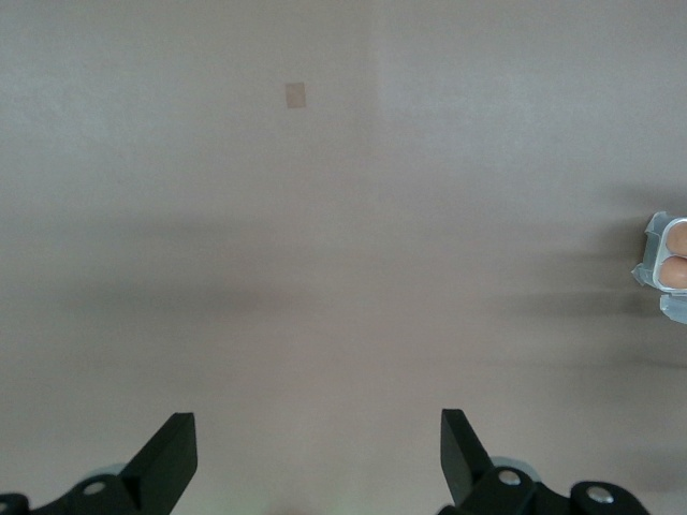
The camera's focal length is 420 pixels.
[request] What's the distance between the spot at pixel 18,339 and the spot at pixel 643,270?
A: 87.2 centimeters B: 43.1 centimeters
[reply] A
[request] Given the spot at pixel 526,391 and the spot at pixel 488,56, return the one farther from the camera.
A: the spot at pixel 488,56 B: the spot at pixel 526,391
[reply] B
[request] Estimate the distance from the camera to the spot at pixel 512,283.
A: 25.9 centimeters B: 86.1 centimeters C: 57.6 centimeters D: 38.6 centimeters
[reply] C
